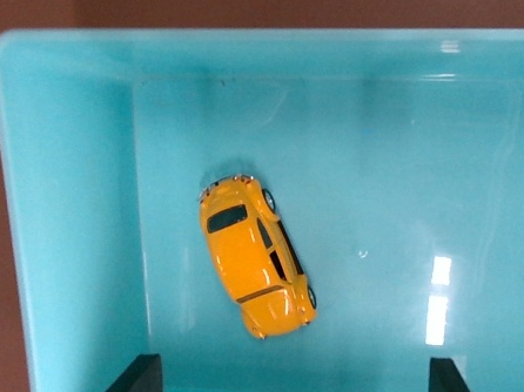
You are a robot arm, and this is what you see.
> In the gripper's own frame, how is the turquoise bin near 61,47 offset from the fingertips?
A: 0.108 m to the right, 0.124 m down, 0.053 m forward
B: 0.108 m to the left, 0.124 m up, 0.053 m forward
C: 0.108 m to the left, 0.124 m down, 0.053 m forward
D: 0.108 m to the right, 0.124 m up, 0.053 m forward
B
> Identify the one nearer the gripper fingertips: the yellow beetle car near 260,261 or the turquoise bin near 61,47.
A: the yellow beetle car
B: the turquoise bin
A
